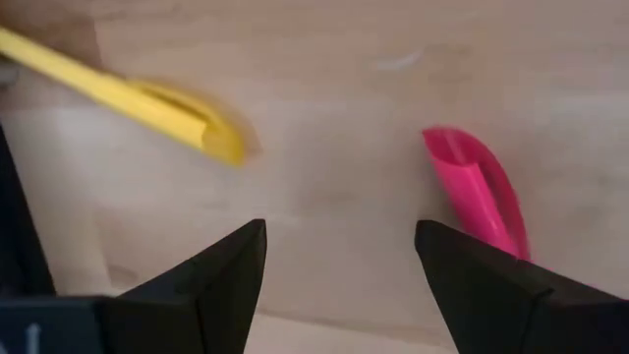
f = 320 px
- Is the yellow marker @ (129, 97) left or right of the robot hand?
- left
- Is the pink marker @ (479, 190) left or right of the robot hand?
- right
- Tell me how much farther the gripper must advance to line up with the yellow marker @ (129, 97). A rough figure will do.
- 3 centimetres
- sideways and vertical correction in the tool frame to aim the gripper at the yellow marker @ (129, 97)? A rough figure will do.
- left: 8 centimetres, up: 4 centimetres
